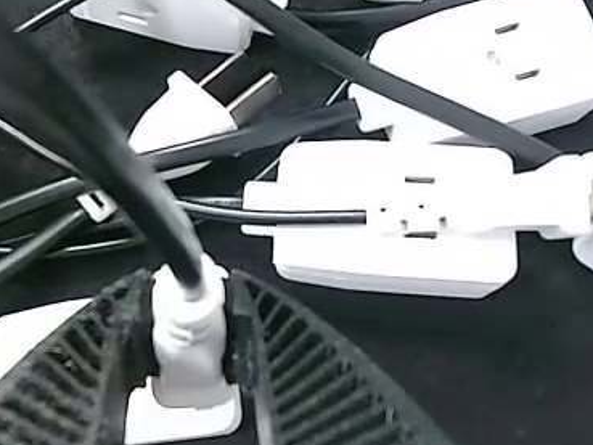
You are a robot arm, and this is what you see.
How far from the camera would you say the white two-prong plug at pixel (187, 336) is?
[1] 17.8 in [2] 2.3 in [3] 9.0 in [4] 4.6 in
4

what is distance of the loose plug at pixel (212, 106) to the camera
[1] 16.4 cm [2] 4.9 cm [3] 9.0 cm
1

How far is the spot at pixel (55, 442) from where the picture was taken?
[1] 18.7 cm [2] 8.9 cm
2

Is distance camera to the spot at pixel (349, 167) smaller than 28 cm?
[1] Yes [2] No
1

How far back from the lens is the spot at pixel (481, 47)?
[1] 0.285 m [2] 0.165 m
2

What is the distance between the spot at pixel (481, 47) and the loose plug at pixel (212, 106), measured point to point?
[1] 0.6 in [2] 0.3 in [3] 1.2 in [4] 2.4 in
4

